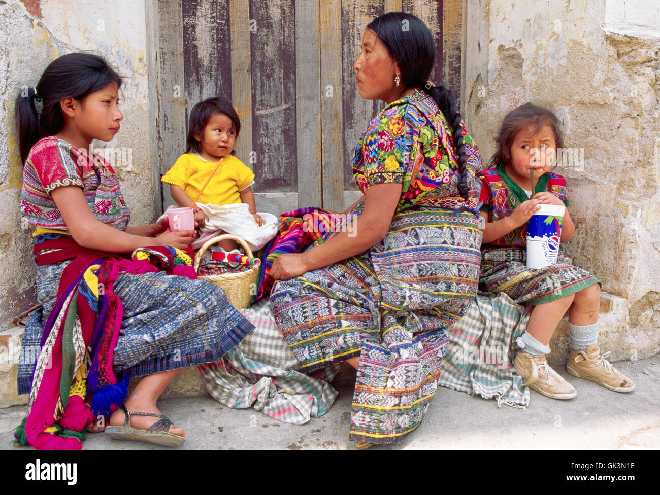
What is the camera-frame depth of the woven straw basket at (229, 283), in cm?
222.9
